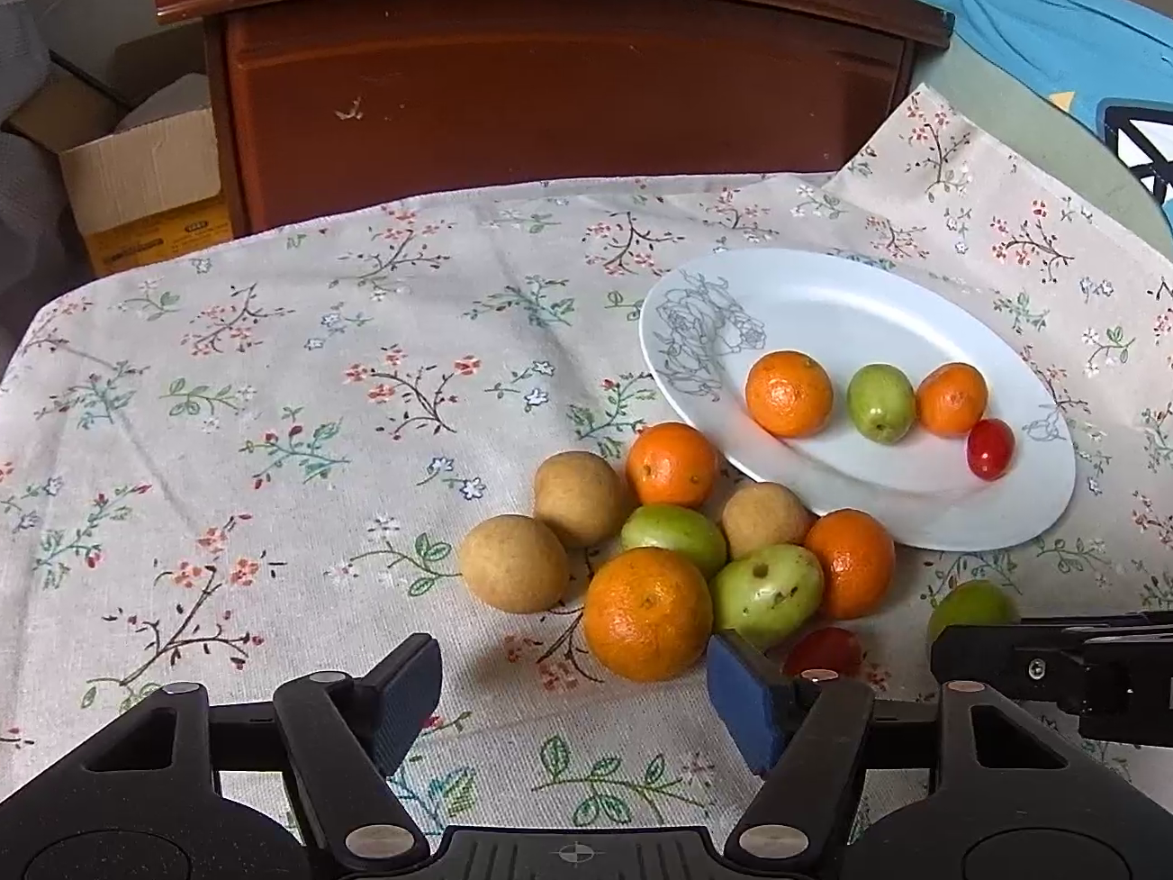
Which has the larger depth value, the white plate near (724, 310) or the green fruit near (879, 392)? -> Looks like the white plate.
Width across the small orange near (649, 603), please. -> About 33mm across.
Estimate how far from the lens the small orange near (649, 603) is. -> Around 163mm.
